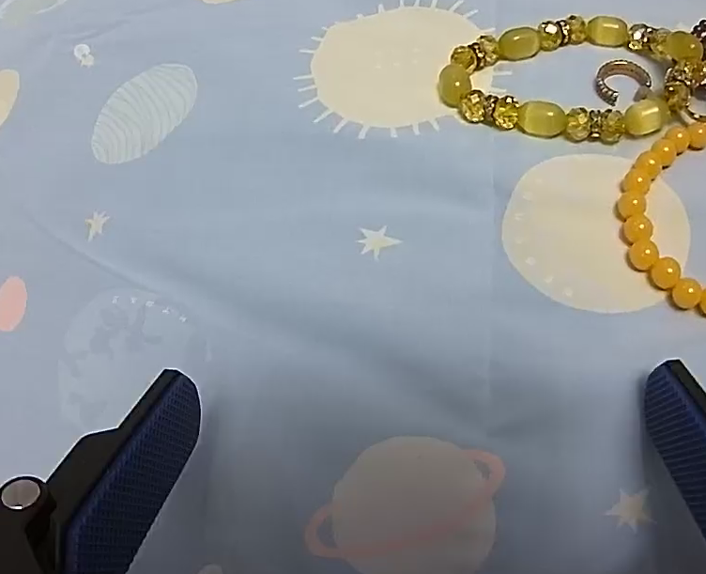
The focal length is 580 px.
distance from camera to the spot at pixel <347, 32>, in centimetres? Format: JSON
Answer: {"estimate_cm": 19.2}
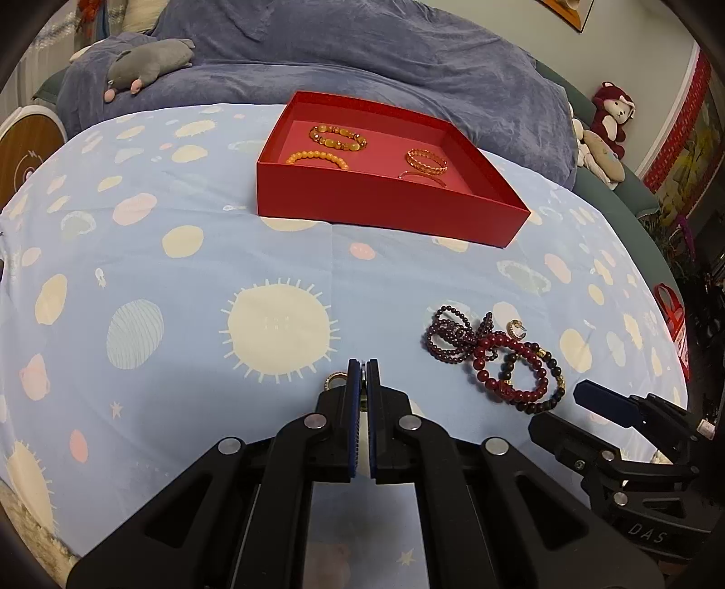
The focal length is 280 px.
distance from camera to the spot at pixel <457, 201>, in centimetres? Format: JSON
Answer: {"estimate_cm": 20.8}
